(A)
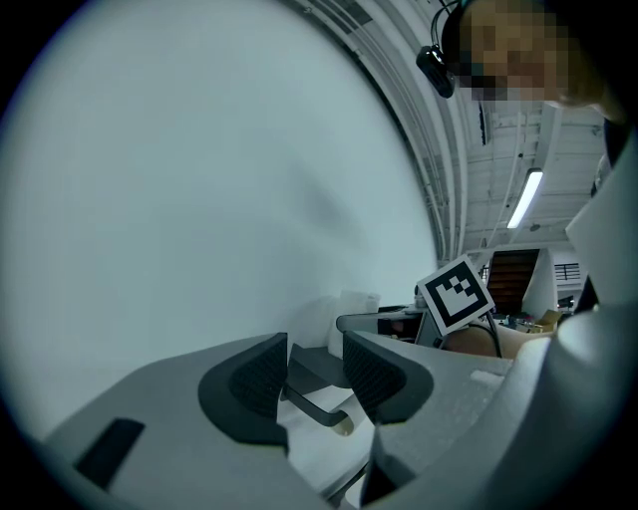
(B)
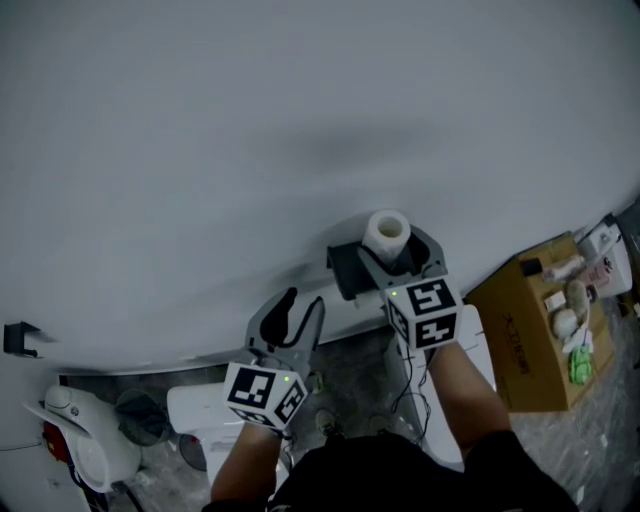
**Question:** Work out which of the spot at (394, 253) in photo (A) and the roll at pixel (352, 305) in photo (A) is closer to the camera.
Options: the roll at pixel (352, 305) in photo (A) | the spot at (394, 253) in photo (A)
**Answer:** the roll at pixel (352, 305) in photo (A)

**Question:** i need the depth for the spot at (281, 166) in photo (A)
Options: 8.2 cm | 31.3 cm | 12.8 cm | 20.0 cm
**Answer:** 20.0 cm

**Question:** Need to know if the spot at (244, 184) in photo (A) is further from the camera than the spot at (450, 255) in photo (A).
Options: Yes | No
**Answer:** No

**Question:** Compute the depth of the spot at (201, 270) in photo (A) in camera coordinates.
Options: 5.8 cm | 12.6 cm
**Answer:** 12.6 cm

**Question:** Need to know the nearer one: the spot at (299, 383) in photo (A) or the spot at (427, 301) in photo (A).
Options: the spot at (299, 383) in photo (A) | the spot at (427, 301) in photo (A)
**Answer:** the spot at (427, 301) in photo (A)

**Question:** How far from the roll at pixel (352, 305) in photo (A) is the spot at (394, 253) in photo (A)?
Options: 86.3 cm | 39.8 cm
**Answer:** 39.8 cm

